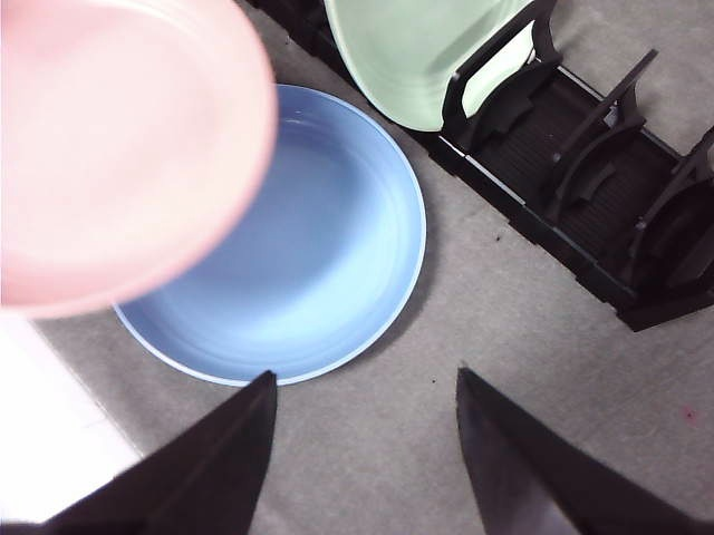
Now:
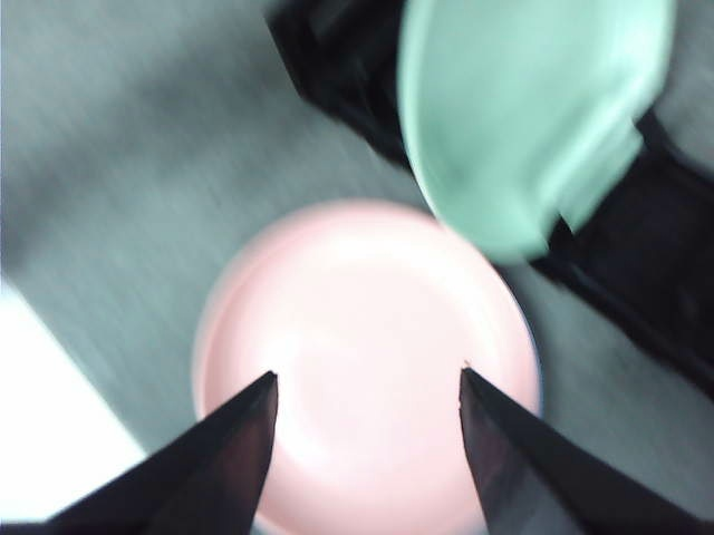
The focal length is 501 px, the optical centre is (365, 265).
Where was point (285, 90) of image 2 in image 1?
out of view
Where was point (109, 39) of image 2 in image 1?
out of view
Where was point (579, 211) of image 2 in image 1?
[474, 96]
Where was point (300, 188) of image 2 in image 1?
hidden
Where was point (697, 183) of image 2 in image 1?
[576, 93]
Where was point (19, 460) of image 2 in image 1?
out of view
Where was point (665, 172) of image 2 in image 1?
[551, 82]
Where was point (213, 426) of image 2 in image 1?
on the gripper
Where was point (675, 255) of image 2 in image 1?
[553, 152]
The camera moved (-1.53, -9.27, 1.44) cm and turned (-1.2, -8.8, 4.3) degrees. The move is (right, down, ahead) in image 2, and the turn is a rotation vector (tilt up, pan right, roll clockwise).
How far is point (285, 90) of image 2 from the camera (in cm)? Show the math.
In image 1: out of view, so can't triangulate
Depth ≈ 40.4 cm
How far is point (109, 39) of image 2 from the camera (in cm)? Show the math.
In image 1: out of view, so can't triangulate
Depth ≈ 44.6 cm
